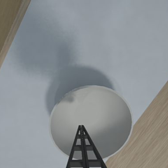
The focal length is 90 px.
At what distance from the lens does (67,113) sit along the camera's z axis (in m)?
0.197

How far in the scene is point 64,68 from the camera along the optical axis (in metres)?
0.186

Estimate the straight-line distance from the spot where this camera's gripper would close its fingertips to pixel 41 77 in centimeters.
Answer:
12.3

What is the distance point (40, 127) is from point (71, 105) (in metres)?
0.091

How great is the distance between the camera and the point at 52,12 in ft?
0.542

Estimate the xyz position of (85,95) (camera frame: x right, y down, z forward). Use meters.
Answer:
(0.002, 0.025, 0.195)

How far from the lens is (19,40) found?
0.165 metres

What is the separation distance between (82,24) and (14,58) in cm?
14.8

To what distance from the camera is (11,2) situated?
2.951ft

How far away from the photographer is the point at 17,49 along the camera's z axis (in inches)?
6.59

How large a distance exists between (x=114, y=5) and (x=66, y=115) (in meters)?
0.235

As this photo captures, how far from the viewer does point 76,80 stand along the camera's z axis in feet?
0.638

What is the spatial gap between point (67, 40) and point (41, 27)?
0.054m

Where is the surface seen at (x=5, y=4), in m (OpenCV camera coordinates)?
(-0.834, -0.842, 0.893)

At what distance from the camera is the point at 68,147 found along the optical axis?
0.596 feet

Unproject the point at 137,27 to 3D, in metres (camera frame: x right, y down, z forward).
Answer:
(0.102, -0.110, 0.192)

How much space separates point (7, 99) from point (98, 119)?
0.669 feet

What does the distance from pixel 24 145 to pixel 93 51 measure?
0.265 metres

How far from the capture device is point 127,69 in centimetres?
20.5
